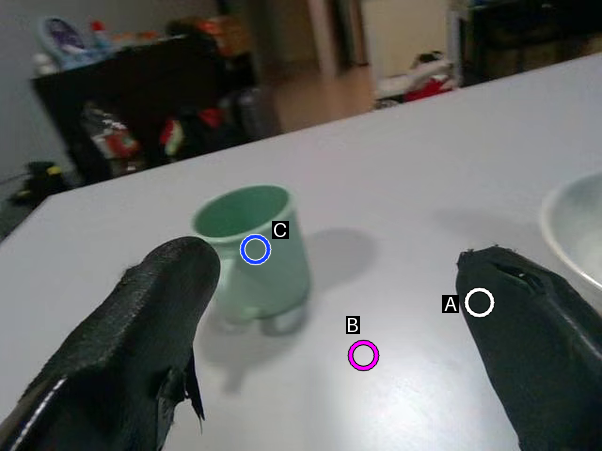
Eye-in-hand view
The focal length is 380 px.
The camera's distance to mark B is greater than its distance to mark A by 165 mm.
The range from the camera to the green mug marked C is 266 mm.
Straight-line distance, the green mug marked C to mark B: 101 mm.
